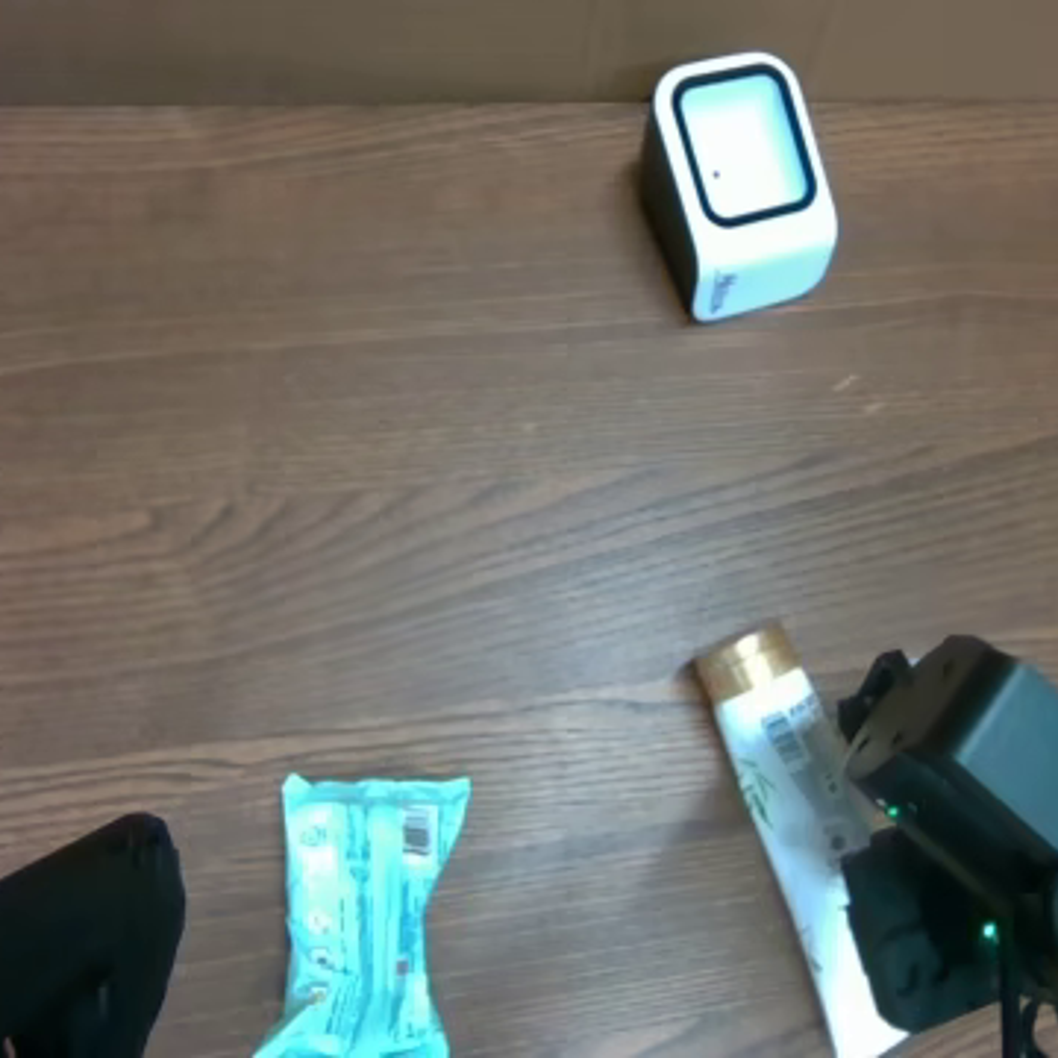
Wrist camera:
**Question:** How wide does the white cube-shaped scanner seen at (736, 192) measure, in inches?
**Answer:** 4.0

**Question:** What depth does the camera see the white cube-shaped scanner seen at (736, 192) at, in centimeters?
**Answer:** 52.9

